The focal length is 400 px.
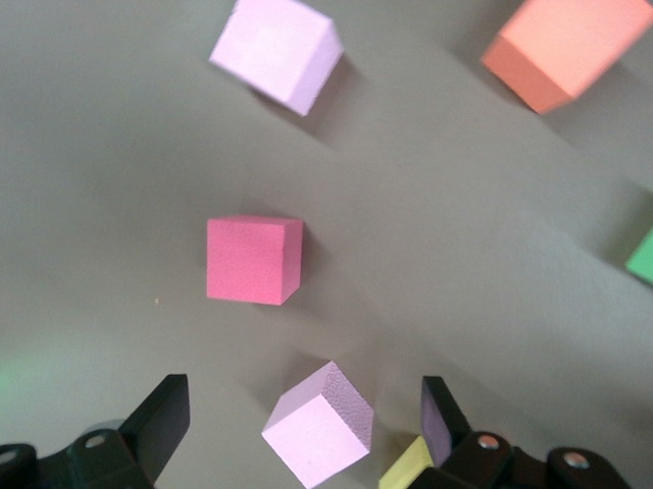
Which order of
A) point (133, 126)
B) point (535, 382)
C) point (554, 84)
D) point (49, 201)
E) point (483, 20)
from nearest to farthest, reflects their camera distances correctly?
point (554, 84) < point (483, 20) < point (535, 382) < point (133, 126) < point (49, 201)

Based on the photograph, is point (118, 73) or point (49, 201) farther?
point (49, 201)

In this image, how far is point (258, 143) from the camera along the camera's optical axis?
0.34 meters

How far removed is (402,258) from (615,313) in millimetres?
172

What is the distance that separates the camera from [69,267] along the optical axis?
38.4 cm

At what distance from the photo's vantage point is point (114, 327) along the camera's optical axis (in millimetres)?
387

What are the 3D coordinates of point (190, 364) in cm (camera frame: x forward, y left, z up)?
(37.9, 13.4, -11.1)

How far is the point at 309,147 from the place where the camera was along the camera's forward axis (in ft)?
1.08

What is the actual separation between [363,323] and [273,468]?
0.572ft

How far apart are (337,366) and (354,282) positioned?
0.260 feet

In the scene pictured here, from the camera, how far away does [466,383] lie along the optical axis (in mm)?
338

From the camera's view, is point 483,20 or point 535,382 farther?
point 535,382

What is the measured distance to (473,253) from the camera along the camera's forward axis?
321 millimetres

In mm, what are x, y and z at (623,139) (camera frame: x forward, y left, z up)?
(291, -219, 82)

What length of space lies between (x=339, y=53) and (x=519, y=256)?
0.710 ft

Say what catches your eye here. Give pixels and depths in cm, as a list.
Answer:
- pink block [318, 424]: 30.1 cm

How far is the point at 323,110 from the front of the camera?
323mm

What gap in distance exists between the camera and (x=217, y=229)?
0.951ft
